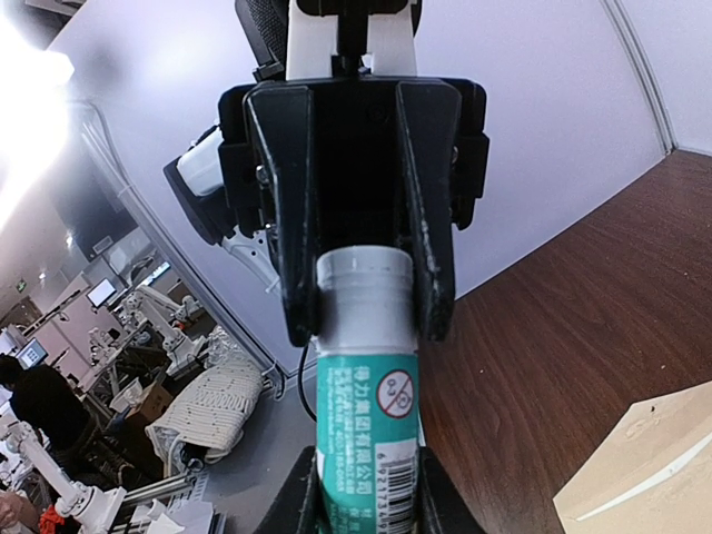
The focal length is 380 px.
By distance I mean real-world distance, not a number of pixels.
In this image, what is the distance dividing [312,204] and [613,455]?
36.2cm

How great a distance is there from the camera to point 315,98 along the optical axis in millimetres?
118

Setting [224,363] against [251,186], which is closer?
[251,186]

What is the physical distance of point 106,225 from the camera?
698 millimetres

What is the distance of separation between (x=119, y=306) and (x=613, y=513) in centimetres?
422.2

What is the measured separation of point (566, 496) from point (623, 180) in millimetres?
660

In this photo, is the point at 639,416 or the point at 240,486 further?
the point at 240,486

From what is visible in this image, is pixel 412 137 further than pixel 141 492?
No

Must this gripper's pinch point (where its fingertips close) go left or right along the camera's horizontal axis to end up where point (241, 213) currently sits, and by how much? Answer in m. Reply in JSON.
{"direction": "left", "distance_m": 0.051}

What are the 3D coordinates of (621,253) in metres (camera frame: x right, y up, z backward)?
(0.398, 0.018, -0.484)

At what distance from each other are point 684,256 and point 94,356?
158.57 inches

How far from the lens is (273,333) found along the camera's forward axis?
756 millimetres

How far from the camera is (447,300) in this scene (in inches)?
2.82

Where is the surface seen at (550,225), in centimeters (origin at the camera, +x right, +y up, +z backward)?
(37.2, 7.8, -67.8)

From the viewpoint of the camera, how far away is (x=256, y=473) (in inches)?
22.28

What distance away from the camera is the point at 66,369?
8.496 ft

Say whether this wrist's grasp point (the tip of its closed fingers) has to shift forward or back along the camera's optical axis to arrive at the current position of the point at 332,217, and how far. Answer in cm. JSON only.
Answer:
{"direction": "forward", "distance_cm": 5.0}

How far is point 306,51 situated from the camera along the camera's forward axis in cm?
12.6

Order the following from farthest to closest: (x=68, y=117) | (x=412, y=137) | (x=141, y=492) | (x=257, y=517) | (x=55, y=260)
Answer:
(x=55, y=260) > (x=141, y=492) > (x=68, y=117) > (x=257, y=517) > (x=412, y=137)

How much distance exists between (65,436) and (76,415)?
19.9 centimetres

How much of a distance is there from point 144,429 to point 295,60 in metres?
3.028

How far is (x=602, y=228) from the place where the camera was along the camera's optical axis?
0.562 metres

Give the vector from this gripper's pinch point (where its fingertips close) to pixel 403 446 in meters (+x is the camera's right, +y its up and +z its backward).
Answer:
(0.007, 0.017, 0.020)

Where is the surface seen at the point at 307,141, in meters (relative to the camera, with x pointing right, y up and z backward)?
(-0.014, 0.032, -0.094)

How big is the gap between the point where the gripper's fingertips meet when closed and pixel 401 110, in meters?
0.100

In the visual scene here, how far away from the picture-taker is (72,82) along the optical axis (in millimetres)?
537

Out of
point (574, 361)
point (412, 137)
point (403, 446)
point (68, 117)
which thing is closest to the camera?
point (403, 446)
